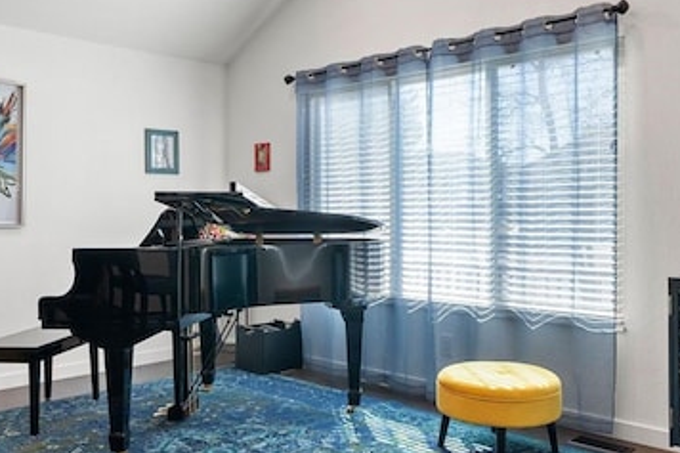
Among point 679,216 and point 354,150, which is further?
point 354,150

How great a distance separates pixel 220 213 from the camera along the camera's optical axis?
3.30 metres

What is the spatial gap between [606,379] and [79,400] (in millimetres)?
2899

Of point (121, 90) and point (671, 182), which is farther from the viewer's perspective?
point (121, 90)

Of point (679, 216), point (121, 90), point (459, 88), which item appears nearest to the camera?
point (679, 216)

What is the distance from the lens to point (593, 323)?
3.31 metres

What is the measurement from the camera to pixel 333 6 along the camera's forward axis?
15.2ft

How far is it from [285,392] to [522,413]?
5.59 ft

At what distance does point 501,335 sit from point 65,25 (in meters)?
3.43

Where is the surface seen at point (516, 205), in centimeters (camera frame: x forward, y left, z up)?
(359, -94, 11)

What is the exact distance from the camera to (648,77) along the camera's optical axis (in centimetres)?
317

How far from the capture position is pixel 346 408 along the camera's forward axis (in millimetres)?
3767

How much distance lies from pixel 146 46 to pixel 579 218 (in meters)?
3.37

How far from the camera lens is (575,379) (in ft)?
11.2

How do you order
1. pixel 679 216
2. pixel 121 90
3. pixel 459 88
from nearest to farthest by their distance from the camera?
pixel 679 216, pixel 459 88, pixel 121 90

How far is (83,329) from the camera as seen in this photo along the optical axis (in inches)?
119

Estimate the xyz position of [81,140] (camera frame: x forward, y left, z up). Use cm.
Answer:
(469, 180, 60)

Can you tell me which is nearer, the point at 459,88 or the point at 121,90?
the point at 459,88

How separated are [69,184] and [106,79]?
2.65ft

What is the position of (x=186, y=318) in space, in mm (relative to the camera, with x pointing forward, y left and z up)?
(3039, 693, -414)

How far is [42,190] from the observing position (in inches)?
177

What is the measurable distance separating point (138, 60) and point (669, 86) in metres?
3.63

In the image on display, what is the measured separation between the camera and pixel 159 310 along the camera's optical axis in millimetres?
2922
